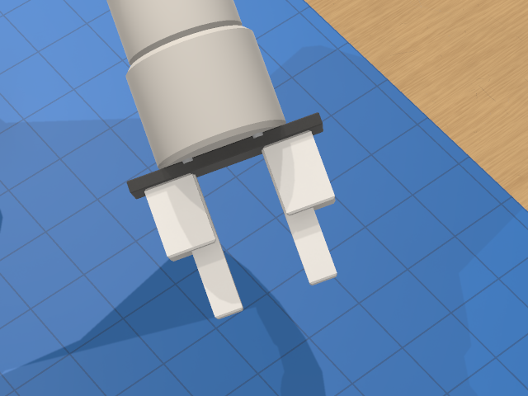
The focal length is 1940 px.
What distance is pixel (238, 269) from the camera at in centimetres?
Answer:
103.3
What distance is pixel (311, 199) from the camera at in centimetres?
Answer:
88.0
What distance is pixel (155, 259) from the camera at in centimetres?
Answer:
103.5
